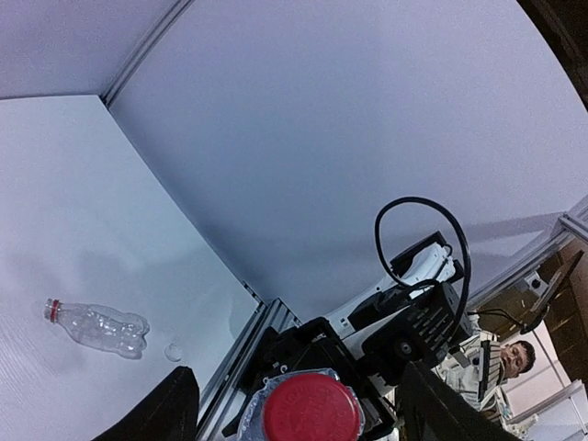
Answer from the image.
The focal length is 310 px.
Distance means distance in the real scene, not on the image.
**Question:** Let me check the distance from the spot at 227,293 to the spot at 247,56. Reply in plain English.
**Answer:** About 0.561 meters apart.

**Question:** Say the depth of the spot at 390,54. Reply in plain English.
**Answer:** It's about 0.599 meters away.

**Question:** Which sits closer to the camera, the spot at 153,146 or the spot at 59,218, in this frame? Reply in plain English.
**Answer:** Closer: the spot at 59,218

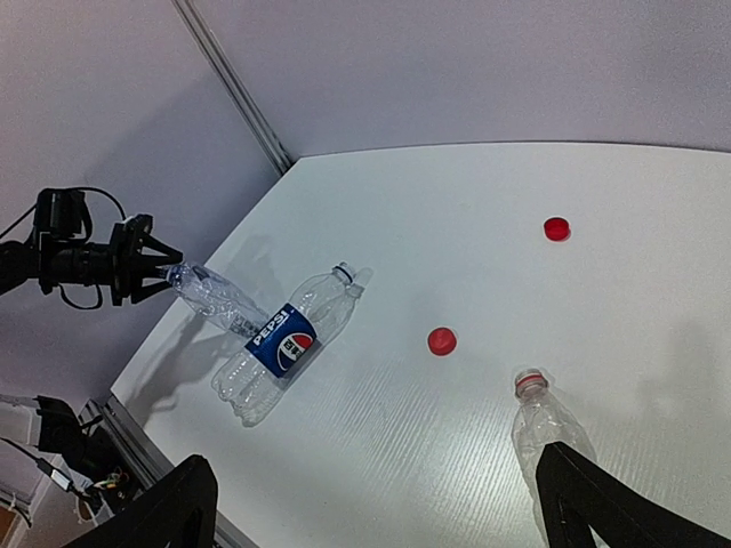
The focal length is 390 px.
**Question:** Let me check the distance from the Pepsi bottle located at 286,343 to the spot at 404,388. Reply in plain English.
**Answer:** About 0.151 meters apart.

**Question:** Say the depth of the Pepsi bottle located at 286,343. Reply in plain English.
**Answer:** It's about 0.461 meters away.

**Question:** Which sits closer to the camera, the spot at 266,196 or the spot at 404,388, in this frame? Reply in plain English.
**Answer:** Closer: the spot at 404,388

